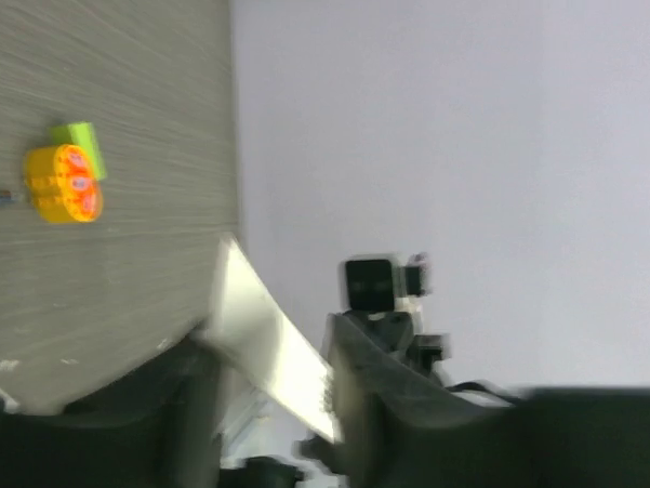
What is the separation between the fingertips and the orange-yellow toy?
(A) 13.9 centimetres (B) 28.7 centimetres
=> (B) 28.7 centimetres
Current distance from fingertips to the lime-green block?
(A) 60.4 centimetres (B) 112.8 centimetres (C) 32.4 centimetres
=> (C) 32.4 centimetres
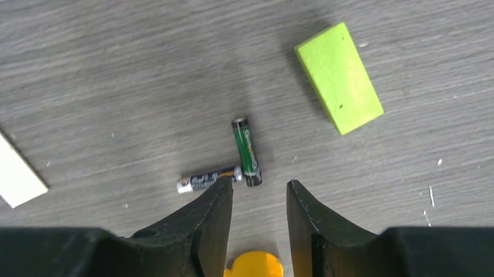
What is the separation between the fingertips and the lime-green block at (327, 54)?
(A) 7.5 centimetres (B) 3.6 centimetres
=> (A) 7.5 centimetres
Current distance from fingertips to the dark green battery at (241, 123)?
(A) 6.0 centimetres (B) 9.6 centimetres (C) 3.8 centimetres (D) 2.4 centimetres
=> (C) 3.8 centimetres
